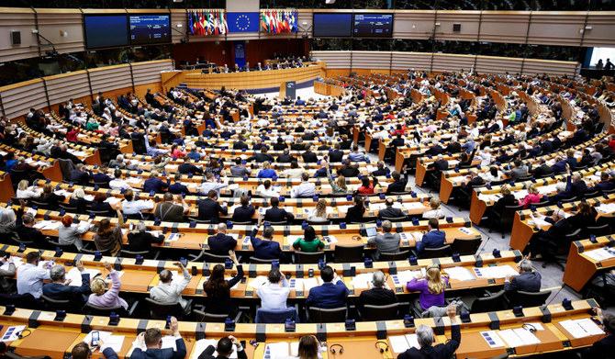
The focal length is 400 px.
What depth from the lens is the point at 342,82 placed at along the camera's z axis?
34.7m

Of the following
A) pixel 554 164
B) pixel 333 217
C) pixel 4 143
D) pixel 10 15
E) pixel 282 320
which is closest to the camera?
pixel 282 320

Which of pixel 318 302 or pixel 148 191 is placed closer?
pixel 318 302

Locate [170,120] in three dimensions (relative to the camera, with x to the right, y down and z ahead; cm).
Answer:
(-662, -284, 1953)

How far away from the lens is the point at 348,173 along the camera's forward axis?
12.1 metres

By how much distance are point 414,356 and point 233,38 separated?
32.2m

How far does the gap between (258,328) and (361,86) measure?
2868cm

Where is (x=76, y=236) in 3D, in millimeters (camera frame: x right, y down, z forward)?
(-4783, 1179, 8383)

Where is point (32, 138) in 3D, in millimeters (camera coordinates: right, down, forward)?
(-9836, -1478, 14477)

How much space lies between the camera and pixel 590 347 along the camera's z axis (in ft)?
18.4

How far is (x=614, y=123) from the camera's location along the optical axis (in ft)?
53.7

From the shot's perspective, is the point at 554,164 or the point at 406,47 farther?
the point at 406,47

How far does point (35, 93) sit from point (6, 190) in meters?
10.6

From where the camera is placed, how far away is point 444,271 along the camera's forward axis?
7.32 meters

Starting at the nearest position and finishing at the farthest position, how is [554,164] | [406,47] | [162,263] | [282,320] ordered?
[282,320]
[162,263]
[554,164]
[406,47]

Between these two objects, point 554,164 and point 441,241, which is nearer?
point 441,241

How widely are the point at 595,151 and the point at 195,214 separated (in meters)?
12.4

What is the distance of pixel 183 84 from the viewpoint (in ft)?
103

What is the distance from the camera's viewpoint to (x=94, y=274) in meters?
7.09

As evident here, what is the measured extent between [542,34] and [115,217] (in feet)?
108

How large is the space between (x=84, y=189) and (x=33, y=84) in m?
13.0

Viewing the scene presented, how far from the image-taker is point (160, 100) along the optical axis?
27.1 m

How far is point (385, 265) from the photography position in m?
7.33
